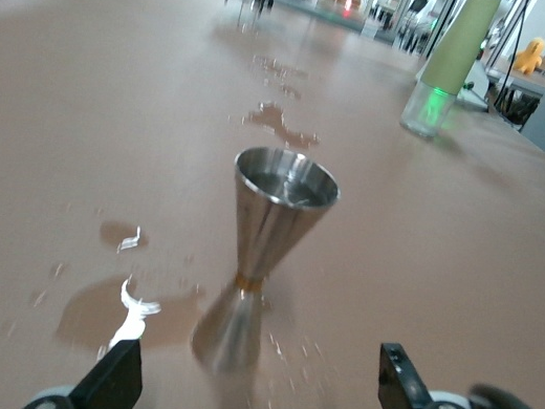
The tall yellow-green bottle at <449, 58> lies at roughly 26.1 in from the camera.
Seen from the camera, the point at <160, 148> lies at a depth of 16.2 in.
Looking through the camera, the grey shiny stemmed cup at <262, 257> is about 7.5 in away.
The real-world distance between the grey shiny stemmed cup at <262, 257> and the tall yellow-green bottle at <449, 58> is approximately 24.4 in.
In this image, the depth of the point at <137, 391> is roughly 5.9 in.
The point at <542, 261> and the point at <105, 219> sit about 18.2 in from each other.
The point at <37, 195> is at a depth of 11.7 in.
